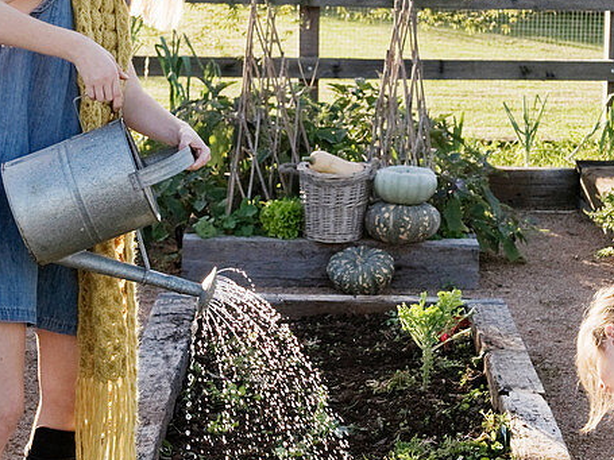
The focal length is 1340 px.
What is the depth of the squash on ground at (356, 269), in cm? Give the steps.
Edges: (326, 269), (394, 269)
Real size ≈ 26.8 cm
Size in pixels = 394 - 326 = 68 px
Distance from the camera = focal length · real size / size in pixels = 1340 · 26.8 / 68 = 528.1 cm
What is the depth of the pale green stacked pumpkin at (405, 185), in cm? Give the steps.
Edges: (373, 184), (437, 184)
Real size ≈ 25.8 cm
Size in pixels = 437 - 373 = 64 px
Distance from the camera = focal length · real size / size in pixels = 1340 · 25.8 / 64 = 540.2 cm
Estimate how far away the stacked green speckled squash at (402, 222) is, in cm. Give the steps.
Edges: (364, 222), (440, 225)
Real size ≈ 30.5 cm
Size in pixels = √((440 - 364)² + (225 - 222)²) = 76 px
Distance from the camera = focal length · real size / size in pixels = 1340 · 30.5 / 76 = 537.8 cm
